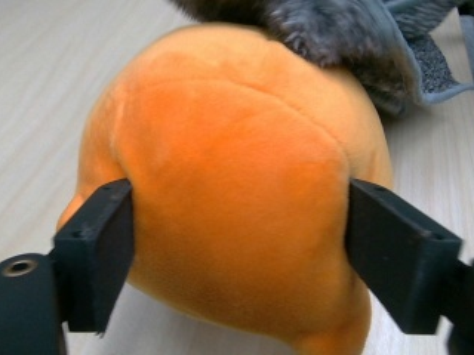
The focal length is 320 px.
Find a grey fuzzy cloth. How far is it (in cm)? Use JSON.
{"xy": [394, 89], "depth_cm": 16.4}
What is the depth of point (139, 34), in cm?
33.9
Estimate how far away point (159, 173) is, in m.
0.086
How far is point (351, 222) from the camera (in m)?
0.087
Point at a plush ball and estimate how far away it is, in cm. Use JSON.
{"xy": [237, 130], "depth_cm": 8.3}
